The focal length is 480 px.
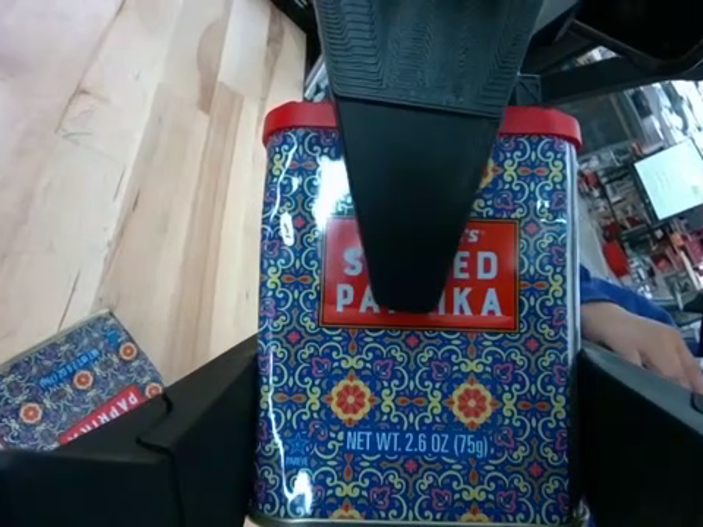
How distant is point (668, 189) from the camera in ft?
12.876

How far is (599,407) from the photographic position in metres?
0.079

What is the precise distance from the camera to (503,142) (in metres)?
0.084

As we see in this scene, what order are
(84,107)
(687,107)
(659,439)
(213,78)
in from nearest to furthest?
(659,439), (84,107), (213,78), (687,107)

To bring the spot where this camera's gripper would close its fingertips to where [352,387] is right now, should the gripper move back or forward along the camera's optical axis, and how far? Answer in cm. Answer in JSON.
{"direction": "back", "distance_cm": 2.8}

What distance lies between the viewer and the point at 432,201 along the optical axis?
0.251 feet

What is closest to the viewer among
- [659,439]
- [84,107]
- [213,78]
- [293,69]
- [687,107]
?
[659,439]

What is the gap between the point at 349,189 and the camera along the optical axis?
8.4 cm

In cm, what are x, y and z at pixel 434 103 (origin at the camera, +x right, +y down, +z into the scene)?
(1.3, -2.5, 7.4)

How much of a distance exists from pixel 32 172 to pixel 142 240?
2.62 inches

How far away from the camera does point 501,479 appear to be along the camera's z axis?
7.9cm

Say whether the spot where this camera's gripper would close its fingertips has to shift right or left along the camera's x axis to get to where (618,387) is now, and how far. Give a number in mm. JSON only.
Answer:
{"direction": "right", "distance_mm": 29}

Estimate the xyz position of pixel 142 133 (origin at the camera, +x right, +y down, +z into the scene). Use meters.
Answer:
(-0.142, -0.088, 0.328)

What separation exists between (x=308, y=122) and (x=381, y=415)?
0.053 meters

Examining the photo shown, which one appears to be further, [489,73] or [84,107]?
[84,107]

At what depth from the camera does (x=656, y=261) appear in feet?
13.839

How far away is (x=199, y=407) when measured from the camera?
6.9 centimetres

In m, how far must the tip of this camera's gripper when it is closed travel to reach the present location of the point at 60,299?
0.215

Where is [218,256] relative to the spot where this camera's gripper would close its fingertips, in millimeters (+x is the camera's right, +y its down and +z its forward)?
(-107, -25, 229)

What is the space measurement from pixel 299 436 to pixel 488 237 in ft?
0.156

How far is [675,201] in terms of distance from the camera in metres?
3.945

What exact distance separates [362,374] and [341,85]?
0.156 feet

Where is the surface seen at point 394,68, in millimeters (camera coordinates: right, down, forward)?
(7, -30, 74)

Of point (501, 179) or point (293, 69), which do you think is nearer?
point (501, 179)

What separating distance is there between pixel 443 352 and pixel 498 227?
2.4 centimetres

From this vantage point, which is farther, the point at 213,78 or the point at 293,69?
the point at 293,69
